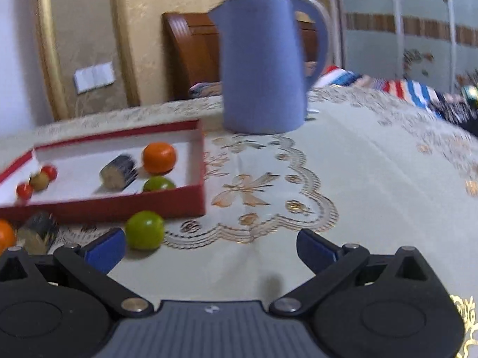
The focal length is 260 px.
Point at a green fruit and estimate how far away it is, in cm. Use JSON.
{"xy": [145, 226], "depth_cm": 20.3}
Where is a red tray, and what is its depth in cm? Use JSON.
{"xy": [91, 204], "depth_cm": 22.9}
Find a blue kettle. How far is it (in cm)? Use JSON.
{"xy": [266, 85], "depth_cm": 38.8}
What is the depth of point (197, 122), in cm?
39.5
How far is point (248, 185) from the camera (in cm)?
28.0
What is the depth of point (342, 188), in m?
0.251
